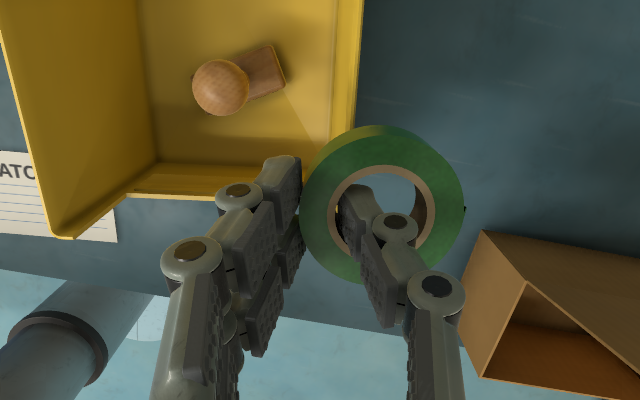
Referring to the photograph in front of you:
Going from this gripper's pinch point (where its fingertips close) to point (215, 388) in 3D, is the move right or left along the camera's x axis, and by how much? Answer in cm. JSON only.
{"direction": "left", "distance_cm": 2.1}

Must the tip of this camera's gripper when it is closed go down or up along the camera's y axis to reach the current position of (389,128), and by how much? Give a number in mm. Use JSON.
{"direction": "up", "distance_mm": 33}

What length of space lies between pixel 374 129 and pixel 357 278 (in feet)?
0.195

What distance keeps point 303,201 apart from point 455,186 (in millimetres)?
56

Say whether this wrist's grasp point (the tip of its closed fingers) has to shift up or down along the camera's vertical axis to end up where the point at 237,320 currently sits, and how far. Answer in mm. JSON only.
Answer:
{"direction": "down", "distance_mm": 30}

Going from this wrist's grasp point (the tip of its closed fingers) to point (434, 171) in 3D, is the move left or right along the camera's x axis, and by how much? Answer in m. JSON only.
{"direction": "right", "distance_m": 0.041}

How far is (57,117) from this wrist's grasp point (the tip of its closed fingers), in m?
0.145

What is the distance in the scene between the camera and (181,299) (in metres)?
0.080

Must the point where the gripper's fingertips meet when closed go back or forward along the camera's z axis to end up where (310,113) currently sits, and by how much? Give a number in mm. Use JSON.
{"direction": "forward", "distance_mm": 139}

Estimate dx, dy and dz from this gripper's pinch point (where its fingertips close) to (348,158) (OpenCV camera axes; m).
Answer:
(0.010, -0.021, -0.013)

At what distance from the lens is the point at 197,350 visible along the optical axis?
0.228ft

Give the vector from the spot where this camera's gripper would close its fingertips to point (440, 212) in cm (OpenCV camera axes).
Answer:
(4.5, -0.1, -0.6)

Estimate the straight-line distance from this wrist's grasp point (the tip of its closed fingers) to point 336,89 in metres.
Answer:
0.132

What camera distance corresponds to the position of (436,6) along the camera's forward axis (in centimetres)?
26.0

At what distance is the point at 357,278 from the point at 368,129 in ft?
0.195

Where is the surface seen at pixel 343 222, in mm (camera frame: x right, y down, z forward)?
(9, 9, 142)

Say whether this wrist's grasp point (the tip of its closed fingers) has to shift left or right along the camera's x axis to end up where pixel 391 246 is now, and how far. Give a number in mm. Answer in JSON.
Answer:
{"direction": "right", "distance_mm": 22}

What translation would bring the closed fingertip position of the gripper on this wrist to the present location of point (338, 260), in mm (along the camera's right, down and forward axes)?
(7, 18, 3)

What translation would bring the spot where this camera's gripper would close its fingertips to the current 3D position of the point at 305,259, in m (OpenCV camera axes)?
(-0.013, 0.048, 0.192)

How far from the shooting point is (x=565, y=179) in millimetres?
305
